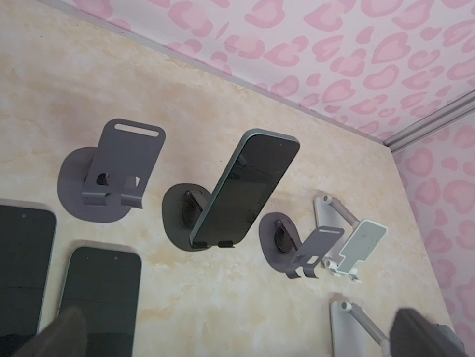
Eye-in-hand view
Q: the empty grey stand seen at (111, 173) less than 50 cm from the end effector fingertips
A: yes
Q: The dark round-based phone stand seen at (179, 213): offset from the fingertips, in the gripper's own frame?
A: 6.8 cm to the left, 16.8 cm down, 26.3 cm forward
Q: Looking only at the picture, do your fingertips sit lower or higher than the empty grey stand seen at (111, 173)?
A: lower
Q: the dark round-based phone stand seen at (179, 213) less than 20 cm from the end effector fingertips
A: no
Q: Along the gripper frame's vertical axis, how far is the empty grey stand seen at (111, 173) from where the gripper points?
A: 7.6 cm down
